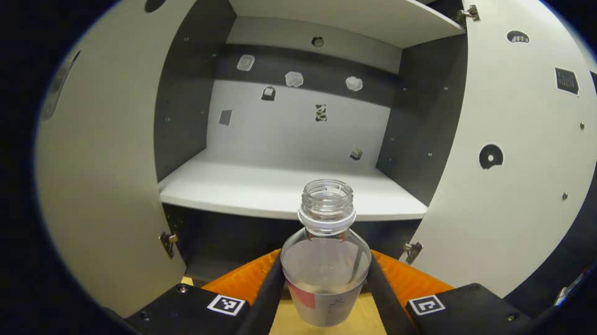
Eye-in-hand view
Guess how far the surface at (x=230, y=276) is from the lens. I need it in centimeters. A rough figure will do. Answer in a sentence.

Looking through the camera, the surface at (x=230, y=276) is about 10 cm away.

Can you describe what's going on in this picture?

A clear, empty-looking bottle without a cap is held between the gripper's fingers in front of an open cabinet. The cabinet has a white shelf and its doors are swung wide on both sides. Small sticker-like pictures are scattered over its back panel and a door.

For this image, determine the depth of the bottle at (x=325, y=263). I need it in centimeters. A rough figure will do. Answer in a sentence.

In camera coordinates, the bottle at (x=325, y=263) has a depth of 10 cm.

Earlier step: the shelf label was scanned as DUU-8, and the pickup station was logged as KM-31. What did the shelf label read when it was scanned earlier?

DUU-8

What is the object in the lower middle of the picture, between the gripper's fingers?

A clear bottle

